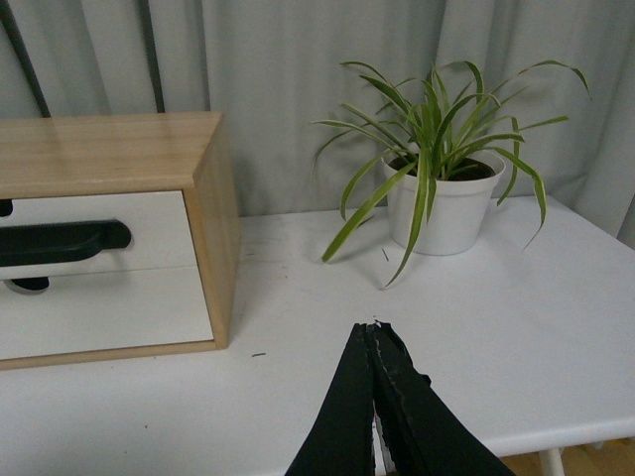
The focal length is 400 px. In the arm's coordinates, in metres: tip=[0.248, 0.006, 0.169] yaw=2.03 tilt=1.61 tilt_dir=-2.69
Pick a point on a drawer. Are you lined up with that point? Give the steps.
Drawer: at (150, 217)
Spot straight below the gripper: below the picture
Offset right in the picture ≈ -0.158 m
Offset up in the picture ≈ 0.243 m
Picture right, in the arm's axes = (cos(yaw), sin(yaw)) = (cos(2.03), sin(2.03)) = (-0.443, 0.896)
Picture up, in the arm's axes = (-sin(yaw), cos(yaw)) = (-0.896, -0.443)
Move = offset right * picture right + offset up * picture up = -0.158 * (-0.443, 0.896) + 0.243 * (-0.896, -0.443) = (-0.148, -0.249) m
Target = tip + move = (0.248, 0.006) + (-0.148, -0.249) = (0.100, -0.243) m
Length of the move = sqrt((-0.148)^2 + (-0.249)^2) = 0.290 m
Lined up (within 0.02 m)? 0.290 >= 0.02, so no
